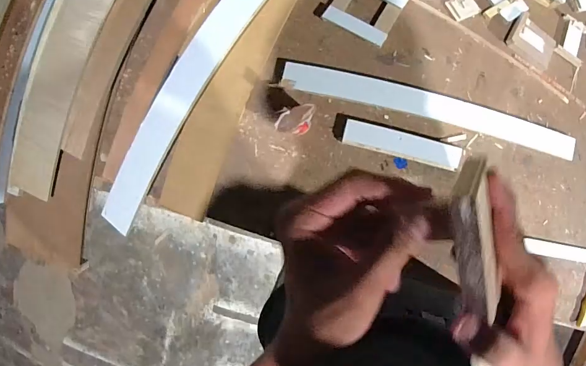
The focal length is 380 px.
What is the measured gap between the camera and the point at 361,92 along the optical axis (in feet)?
1.987

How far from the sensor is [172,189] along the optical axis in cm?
63.0

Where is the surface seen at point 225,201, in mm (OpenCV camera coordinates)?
(-113, 29, 630)

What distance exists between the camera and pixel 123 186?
606mm

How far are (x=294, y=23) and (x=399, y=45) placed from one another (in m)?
0.179

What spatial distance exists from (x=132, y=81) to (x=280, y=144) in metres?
0.292

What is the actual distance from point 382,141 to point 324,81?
13.5 cm

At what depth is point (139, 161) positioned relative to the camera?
1.973ft

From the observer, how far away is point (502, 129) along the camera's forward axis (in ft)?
1.946

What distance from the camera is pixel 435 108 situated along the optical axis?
0.600m

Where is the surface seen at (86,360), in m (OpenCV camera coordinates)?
(-0.920, 0.687, 1.323)

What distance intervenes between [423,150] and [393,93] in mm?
107

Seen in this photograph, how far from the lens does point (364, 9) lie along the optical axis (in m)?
0.603

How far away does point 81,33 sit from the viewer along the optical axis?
565 mm

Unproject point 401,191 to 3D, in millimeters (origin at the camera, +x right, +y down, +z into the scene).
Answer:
(62, 4, 213)

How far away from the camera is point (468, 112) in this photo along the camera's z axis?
59.8 cm
